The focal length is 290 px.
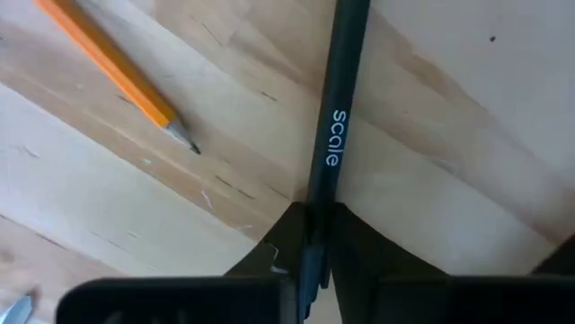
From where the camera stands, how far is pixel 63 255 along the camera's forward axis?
11.3 centimetres

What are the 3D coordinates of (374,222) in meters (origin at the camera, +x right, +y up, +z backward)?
(0.033, -0.023, -0.114)

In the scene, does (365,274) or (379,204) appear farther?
(379,204)

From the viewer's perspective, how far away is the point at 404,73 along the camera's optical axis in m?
0.097

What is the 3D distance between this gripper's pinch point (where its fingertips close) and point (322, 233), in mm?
7

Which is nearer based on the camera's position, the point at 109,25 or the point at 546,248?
the point at 109,25

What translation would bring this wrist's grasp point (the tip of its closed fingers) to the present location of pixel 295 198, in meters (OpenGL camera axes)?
(-0.008, 0.006, 0.000)

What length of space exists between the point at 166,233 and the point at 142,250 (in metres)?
0.013

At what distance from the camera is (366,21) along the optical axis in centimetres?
8.7

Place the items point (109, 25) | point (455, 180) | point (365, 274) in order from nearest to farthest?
point (365, 274), point (109, 25), point (455, 180)

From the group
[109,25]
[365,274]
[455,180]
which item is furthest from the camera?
[455,180]

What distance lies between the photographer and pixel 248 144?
10.2cm

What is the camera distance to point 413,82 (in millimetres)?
98

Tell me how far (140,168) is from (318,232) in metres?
0.068

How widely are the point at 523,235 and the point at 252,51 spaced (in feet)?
0.422

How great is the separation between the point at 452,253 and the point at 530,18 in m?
0.089

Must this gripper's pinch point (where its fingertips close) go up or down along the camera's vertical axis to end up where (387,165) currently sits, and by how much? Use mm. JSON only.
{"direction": "up", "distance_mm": 19}

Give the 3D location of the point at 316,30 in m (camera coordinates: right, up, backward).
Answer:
(0.008, 0.043, -0.092)

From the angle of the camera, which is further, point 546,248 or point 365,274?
point 546,248

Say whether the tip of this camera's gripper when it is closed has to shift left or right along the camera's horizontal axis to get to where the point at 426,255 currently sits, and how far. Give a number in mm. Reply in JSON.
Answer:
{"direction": "right", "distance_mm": 46}

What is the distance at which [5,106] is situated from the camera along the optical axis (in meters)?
0.095

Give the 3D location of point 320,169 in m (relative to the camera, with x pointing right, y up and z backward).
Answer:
(0.010, -0.002, -0.099)

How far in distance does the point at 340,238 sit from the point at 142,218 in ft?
0.245

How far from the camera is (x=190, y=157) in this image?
10.3 cm

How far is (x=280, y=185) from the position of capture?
0.353 feet

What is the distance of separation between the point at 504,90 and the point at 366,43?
52mm

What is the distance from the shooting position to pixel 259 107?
9.9cm
